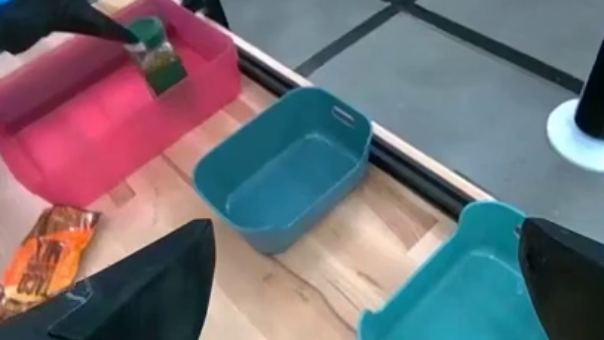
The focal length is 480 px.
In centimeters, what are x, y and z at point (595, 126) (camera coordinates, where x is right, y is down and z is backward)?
(87.0, -12.7, -136.9)

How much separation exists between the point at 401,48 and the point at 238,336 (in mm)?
1656

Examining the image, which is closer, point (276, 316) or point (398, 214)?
point (276, 316)

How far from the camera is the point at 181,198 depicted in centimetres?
49.5

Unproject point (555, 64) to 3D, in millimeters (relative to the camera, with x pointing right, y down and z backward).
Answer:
(915, -380, -1674)

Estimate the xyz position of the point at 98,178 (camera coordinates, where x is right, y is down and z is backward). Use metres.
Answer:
(-0.205, 0.009, -0.502)

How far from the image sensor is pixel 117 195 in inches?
20.22

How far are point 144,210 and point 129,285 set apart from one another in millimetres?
439

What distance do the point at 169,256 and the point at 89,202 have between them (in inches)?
18.43

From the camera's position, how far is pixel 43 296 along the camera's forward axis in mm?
448

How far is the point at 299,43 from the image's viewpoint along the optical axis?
2.00m

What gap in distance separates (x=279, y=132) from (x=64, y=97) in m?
0.31

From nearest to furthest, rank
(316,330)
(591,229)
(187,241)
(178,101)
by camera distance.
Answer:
1. (187,241)
2. (316,330)
3. (178,101)
4. (591,229)

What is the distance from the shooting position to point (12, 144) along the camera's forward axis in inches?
22.15

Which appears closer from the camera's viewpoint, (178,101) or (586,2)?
(178,101)

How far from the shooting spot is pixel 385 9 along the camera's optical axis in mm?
2049

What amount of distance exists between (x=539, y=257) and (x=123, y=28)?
0.45m

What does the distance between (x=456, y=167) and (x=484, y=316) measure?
3.853ft

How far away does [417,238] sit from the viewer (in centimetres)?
41.9

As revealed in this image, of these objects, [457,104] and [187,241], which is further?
[457,104]

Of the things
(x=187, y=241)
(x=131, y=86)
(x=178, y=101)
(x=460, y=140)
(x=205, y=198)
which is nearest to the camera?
(x=187, y=241)

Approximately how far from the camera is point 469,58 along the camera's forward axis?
1.77 m

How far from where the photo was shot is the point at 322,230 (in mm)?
441
